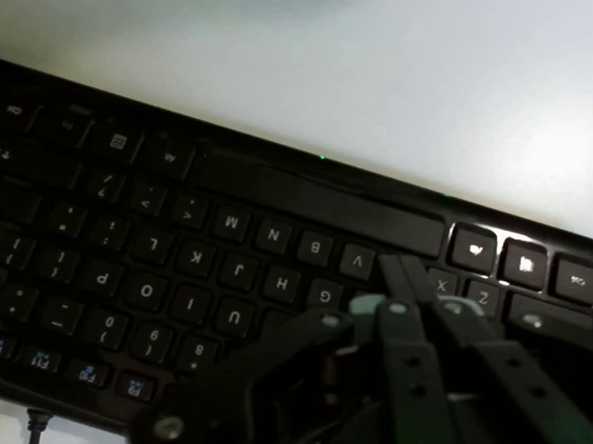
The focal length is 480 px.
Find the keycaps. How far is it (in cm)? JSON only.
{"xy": [194, 258], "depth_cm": 20.4}
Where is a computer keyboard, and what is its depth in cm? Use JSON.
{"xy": [236, 273], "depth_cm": 20.4}
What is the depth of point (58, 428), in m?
0.202
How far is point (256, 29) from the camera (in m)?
0.244
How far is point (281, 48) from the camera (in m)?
0.243
